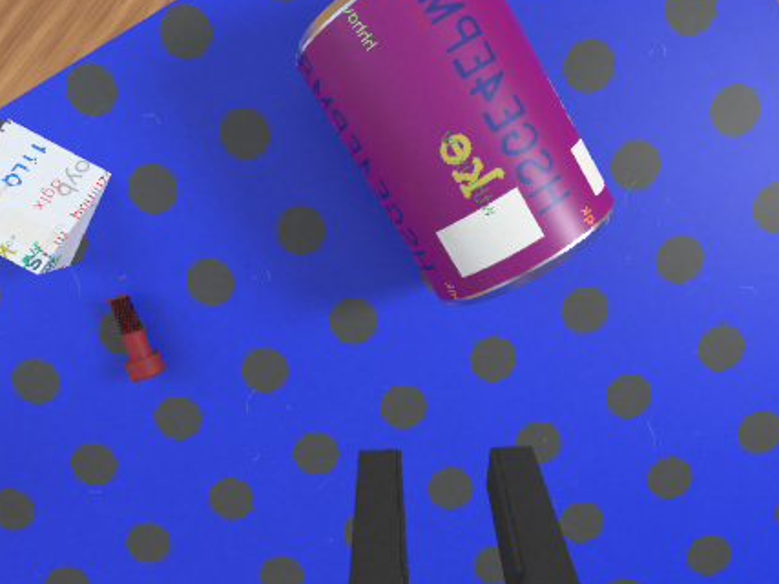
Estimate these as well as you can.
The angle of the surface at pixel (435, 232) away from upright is 44 deg.
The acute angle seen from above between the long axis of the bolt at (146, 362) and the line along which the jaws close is 75 deg.
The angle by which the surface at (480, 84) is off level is 14 deg.
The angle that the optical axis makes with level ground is 80 deg.
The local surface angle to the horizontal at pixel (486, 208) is 14 deg.
